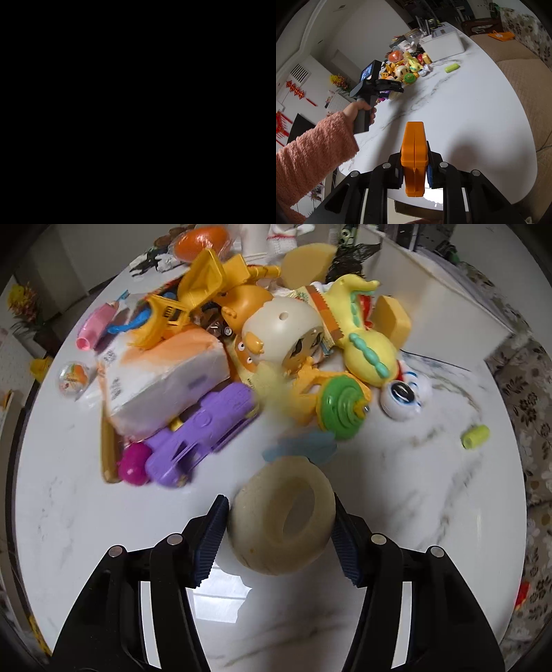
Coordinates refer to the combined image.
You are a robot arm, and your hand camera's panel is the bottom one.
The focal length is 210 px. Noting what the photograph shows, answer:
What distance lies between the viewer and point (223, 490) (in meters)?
0.142

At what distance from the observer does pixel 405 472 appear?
150 mm

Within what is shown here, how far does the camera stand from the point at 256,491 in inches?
3.87

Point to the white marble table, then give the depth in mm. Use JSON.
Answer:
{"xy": [414, 534], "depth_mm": 133}

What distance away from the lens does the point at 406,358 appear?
0.625ft

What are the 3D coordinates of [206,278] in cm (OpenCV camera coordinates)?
(-5.4, -12.7, 11.4)

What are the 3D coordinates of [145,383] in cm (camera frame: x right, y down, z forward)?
(-8.0, -3.9, 10.6)

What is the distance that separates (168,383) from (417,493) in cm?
20.1

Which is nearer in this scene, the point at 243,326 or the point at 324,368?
the point at 243,326

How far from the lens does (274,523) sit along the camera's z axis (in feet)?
0.308

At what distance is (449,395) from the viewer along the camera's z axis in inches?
7.05

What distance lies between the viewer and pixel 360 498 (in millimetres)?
143

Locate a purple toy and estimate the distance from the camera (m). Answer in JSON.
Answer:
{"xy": [200, 437], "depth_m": 0.131}

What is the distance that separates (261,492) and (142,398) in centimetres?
9.2

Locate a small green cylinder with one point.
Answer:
[476,437]

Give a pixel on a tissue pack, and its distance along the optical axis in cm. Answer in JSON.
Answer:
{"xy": [162, 375], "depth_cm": 11.0}

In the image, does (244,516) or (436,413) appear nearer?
(244,516)

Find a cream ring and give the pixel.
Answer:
[281,516]

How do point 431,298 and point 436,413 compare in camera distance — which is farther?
point 436,413

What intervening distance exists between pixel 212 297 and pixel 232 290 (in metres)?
0.017

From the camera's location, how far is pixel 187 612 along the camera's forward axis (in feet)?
0.136

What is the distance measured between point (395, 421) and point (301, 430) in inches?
3.36
